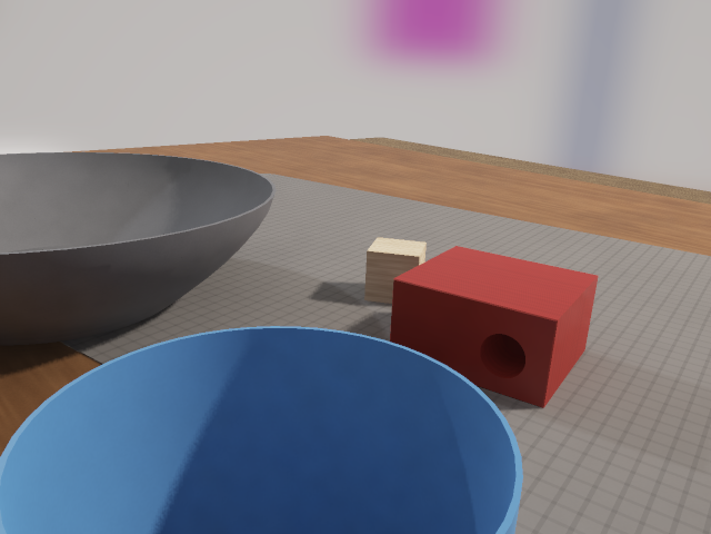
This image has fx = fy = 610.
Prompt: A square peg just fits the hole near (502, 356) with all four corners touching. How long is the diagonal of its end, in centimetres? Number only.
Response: 2

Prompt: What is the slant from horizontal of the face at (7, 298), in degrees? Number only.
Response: 51

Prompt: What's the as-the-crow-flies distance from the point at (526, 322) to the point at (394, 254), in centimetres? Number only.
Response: 11

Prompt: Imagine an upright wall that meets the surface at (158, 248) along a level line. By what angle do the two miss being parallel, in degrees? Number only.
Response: 19

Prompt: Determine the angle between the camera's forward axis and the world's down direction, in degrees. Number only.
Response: 71

